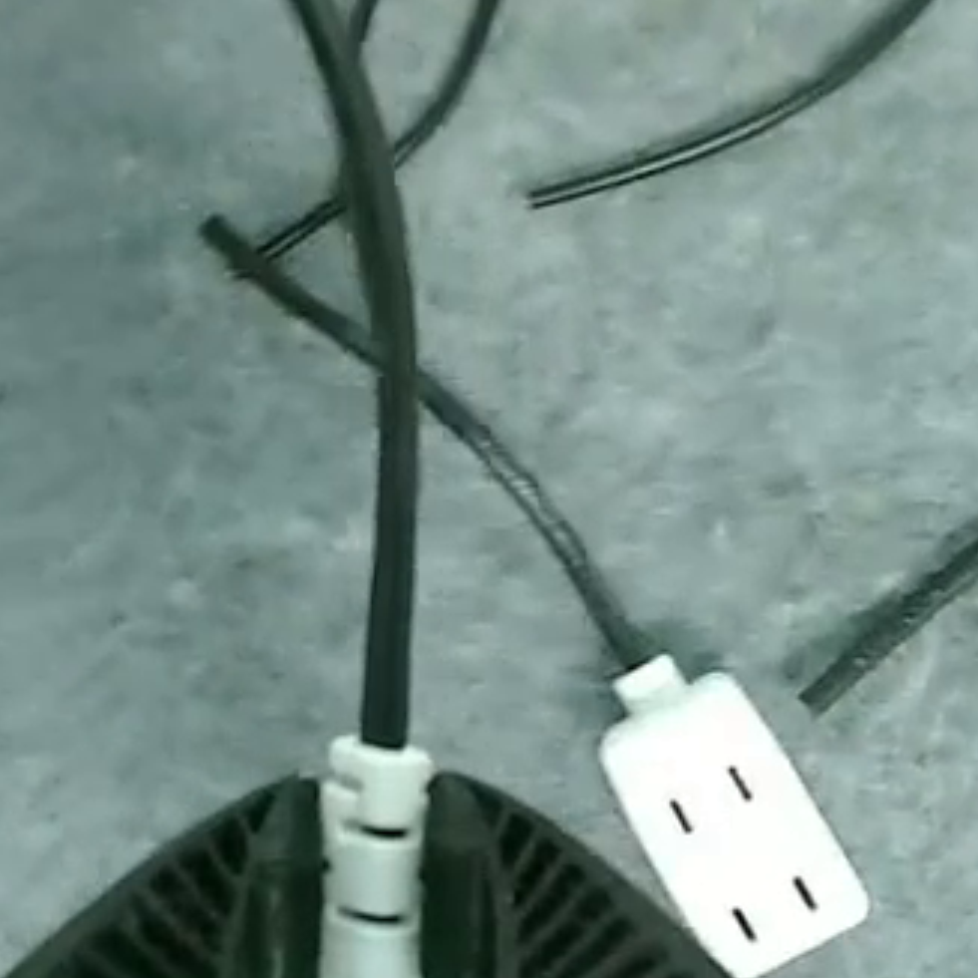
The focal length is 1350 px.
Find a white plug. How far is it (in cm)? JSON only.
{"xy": [752, 865], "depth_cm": 23.4}
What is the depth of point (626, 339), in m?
0.254
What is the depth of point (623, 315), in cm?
25.4
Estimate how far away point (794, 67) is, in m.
0.249
